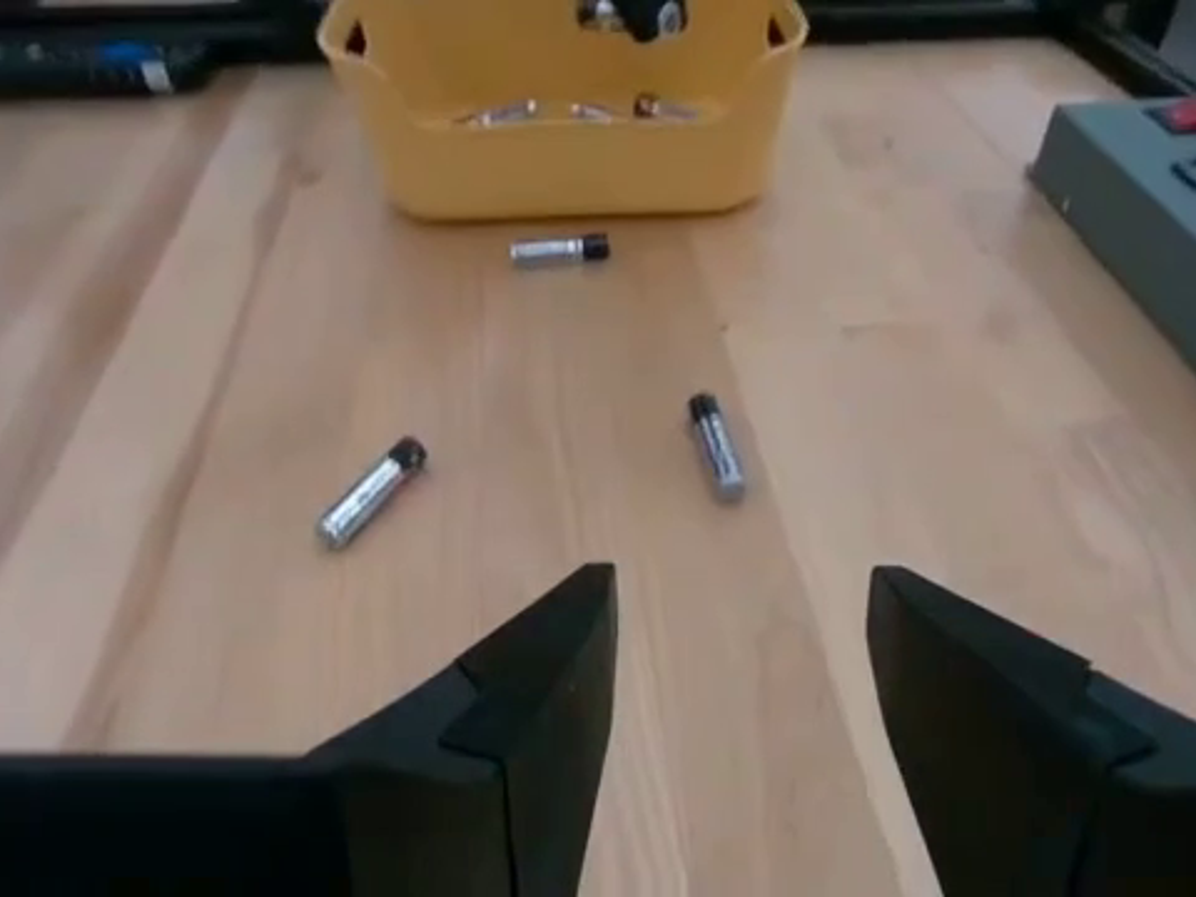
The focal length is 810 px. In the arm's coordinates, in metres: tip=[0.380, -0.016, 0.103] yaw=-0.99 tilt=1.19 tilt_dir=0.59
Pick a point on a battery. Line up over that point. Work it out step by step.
Battery: pixel (399, 464)
Spot straight below the gripper: (732, 883)
Error right in the picture ≈ -0.101 m
Error up in the picture ≈ 0.119 m
Picture right, in the arm's axes = (cos(yaw), sin(yaw)) = (cos(-0.99), sin(-0.99)) = (0.549, -0.836)
Picture up, in the arm's axes = (-sin(yaw), cos(yaw)) = (0.836, 0.549)
Move = error right × picture right + error up × picture up = -0.101 × (0.549, -0.836) + 0.119 × (0.836, 0.549) = (0.044, 0.150) m
Target = tip + move = (0.380, -0.016) + (0.044, 0.150) = (0.424, 0.134) m
Length of the move = √(0.044² + 0.150²) = 0.156 m
Lined up already (within 0.02 m)? 0.156 ≥ 0.02, so no
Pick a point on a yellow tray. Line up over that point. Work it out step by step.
Yellow tray: pixel (437, 61)
Spot straight below the gripper: (732, 883)
Error right in the picture ≈ -0.136 m
Error up in the picture ≈ 0.379 m
Picture right, in the arm's axes = (cos(yaw), sin(yaw)) = (cos(-0.99), sin(-0.99)) = (0.549, -0.836)
Picture up, in the arm's axes = (-sin(yaw), cos(yaw)) = (0.836, 0.549)
Move = error right × picture right + error up × picture up = -0.136 × (0.549, -0.836) + 0.379 × (0.836, 0.549) = (0.242, 0.322) m
Target = tip + move = (0.380, -0.016) + (0.242, 0.322) = (0.622, 0.306) m
Length of the move = √(0.242² + 0.322²) = 0.403 m
Lined up already (within 0.02 m)? 0.403 ≥ 0.02, so no
